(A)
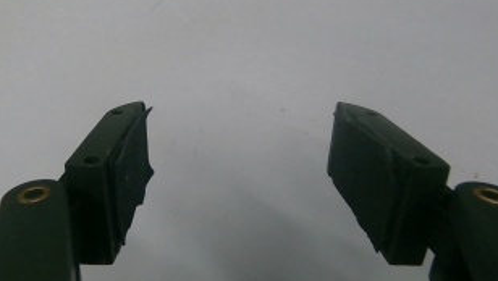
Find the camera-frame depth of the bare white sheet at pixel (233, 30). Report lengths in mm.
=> 185
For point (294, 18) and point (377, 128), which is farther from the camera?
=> point (294, 18)
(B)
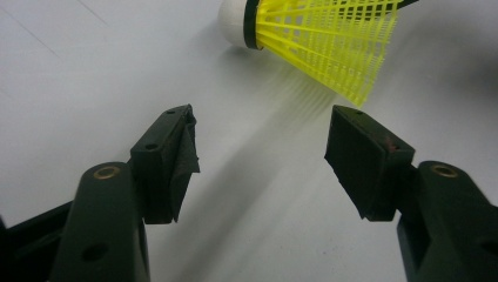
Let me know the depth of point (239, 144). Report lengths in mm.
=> 140
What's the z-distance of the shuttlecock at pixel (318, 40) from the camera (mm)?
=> 111
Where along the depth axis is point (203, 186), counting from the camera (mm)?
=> 131
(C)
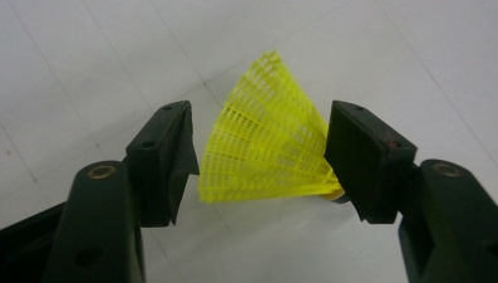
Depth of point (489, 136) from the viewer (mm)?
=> 167
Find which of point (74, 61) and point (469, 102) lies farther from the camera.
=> point (469, 102)
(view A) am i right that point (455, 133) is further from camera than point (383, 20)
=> no
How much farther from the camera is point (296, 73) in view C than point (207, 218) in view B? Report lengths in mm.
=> 25
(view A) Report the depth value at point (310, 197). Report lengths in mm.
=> 130
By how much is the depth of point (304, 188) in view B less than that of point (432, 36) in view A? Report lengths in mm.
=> 36
